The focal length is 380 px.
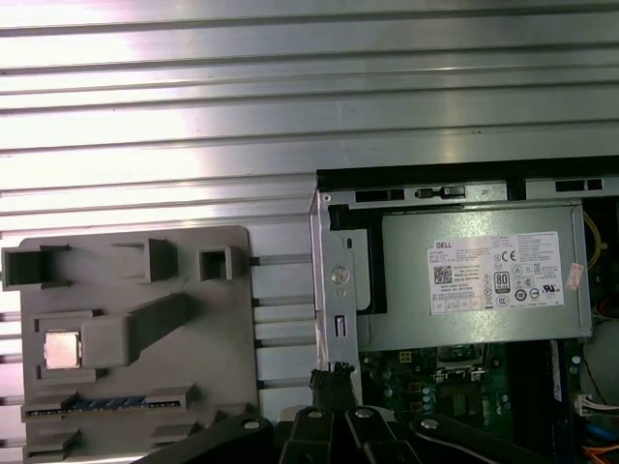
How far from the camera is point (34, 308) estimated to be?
0.361 meters

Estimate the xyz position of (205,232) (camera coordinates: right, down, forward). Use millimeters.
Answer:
(-100, -4, 368)

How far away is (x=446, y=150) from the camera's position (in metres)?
0.381

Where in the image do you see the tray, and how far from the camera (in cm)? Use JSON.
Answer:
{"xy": [146, 330], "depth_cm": 26.5}

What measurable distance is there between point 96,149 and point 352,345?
1.060ft

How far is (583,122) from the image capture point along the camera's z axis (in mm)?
385

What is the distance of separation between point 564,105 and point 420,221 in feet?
0.943

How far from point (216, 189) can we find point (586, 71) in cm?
39.5

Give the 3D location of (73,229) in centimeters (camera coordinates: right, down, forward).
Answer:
(-23.1, -0.7, 37.1)

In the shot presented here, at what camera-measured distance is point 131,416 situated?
35.7 centimetres

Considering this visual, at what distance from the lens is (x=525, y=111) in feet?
1.260

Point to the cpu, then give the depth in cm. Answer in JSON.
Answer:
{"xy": [61, 351], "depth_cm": 34.6}

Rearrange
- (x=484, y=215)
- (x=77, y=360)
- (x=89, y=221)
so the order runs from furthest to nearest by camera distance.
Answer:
(x=89, y=221), (x=77, y=360), (x=484, y=215)

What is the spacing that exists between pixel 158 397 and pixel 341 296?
0.770ft

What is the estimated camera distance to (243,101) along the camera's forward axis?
1.241ft

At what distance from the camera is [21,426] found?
36.2 centimetres

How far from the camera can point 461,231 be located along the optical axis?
0.217m

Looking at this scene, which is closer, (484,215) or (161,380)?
(484,215)
